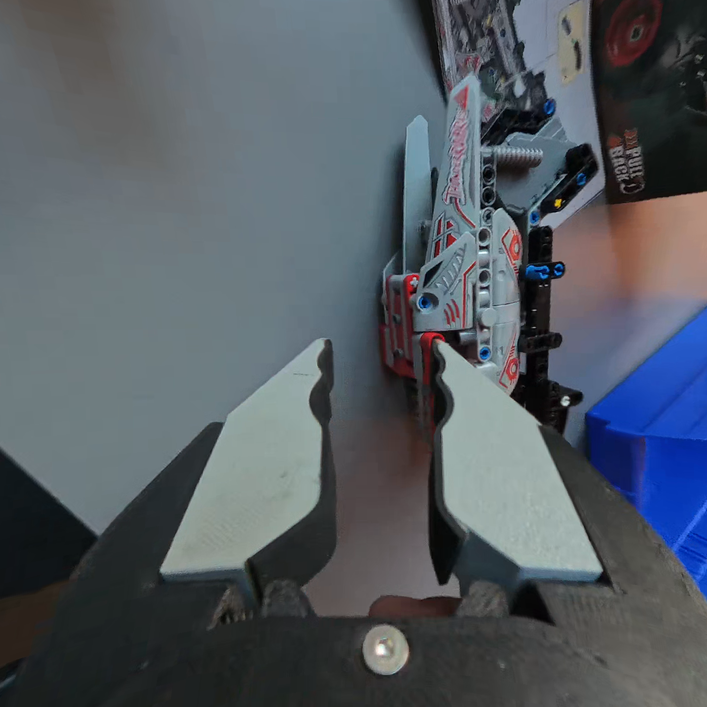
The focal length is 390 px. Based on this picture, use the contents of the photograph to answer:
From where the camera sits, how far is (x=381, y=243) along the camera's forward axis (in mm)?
202

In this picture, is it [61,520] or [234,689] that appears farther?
[61,520]

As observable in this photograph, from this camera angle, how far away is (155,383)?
0.162 metres

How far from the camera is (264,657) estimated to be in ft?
0.155

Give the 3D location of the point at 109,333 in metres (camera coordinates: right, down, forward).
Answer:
(-0.089, -0.007, 0.152)

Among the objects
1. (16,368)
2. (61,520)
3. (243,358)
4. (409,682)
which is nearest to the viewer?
(409,682)

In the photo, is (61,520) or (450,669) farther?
(61,520)

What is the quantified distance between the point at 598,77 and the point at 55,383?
1.134ft

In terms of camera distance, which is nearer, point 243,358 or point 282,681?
point 282,681

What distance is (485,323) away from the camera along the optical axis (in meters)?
0.160

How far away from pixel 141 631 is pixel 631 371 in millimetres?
434

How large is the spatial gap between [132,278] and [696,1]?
308mm

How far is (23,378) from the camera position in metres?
0.142

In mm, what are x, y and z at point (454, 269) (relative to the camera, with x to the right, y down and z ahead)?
(42, -33, 157)

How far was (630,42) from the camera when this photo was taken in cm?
23.4

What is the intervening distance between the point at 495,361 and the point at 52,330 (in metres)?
0.169

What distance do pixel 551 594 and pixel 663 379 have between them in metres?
0.373

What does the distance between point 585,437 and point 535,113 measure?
11.07 inches

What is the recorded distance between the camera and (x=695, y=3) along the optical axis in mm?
204

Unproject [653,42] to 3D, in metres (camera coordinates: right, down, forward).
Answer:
(0.175, -0.179, 0.225)

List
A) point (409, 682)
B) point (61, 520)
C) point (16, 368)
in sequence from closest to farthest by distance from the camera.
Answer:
point (409, 682) → point (16, 368) → point (61, 520)

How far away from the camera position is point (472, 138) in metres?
0.155

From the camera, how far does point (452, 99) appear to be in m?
0.160
